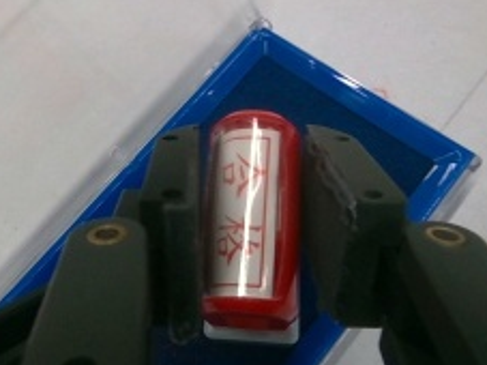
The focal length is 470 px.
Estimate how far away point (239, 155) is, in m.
0.10
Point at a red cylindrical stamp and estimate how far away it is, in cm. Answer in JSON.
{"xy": [249, 220], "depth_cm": 10.0}
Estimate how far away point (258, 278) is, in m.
0.10
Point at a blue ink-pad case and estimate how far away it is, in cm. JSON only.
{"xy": [397, 151], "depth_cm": 14.2}
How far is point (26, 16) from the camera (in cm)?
19.6
